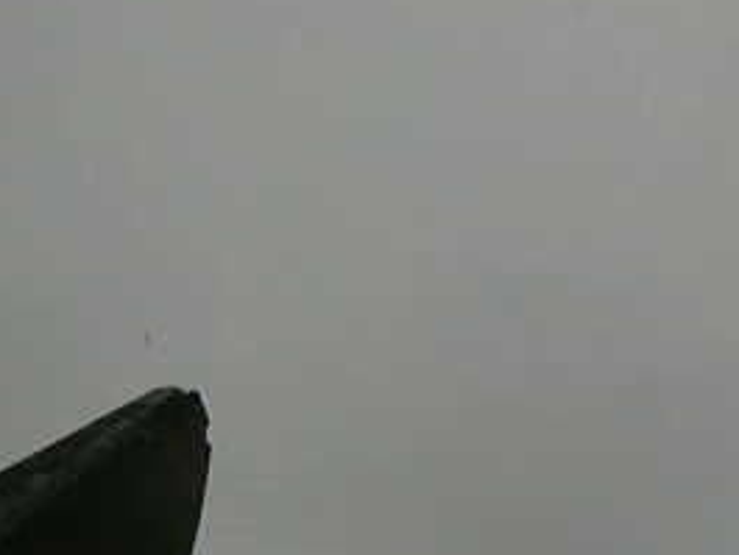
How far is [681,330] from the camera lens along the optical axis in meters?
0.435

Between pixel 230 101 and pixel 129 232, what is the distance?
0.075 metres

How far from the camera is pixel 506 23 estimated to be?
512 millimetres

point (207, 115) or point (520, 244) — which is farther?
point (207, 115)

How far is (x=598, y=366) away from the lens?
0.430 meters

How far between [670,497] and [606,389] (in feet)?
0.163

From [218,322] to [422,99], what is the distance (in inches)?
5.38

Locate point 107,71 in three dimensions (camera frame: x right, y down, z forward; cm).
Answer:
(-11.5, -9.2, 50.9)

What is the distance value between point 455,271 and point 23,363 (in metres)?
0.172

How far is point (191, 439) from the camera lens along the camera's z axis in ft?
0.495

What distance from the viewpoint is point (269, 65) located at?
1.661ft

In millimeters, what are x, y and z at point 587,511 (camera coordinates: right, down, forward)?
(82, 88, 403)

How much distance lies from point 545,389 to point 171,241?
6.52 inches

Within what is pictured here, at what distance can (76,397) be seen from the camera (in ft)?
1.435

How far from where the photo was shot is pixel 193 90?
0.502m

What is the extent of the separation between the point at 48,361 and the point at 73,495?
13.55 inches

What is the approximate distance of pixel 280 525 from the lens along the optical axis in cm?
40.9

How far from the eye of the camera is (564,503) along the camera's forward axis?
406mm

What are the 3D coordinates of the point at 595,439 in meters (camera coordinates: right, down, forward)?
(0.088, 0.063, 0.416)
